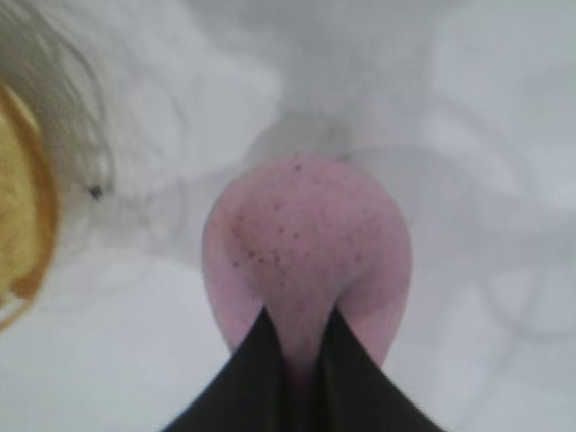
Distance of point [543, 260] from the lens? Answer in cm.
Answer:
Point [543, 260] sits about 18.4 cm away.
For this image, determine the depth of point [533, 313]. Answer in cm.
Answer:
Its depth is about 19.3 cm.
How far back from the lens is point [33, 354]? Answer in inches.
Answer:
It's roughly 8.6 in from the lens.
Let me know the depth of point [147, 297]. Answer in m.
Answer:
Around 0.202 m.
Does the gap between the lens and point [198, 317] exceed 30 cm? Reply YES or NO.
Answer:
NO
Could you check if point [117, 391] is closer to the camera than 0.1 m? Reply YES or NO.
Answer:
NO
